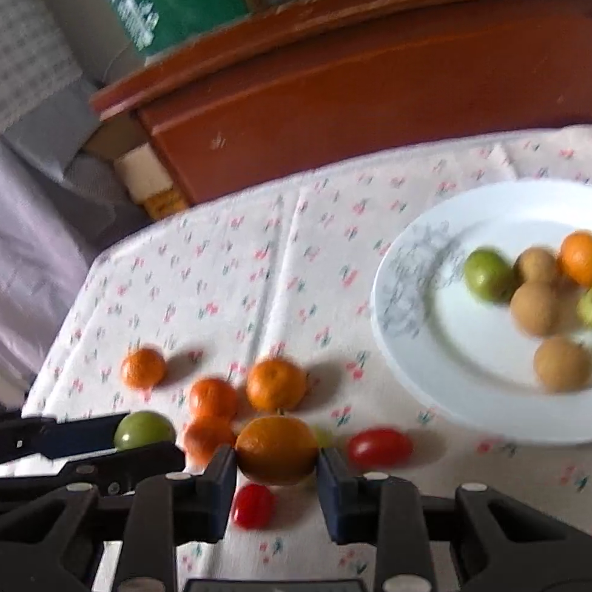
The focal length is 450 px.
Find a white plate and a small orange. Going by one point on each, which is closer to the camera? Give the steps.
White plate: at (456, 351), depth ≈ 22.5 cm
Small orange: at (278, 450), depth ≈ 14.0 cm
Comparison: 14.0 < 22.5
Answer: small orange
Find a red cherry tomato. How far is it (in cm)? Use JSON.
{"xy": [378, 447], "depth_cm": 20.0}
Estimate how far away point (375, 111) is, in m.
0.342
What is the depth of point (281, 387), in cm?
24.2
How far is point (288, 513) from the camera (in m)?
0.212
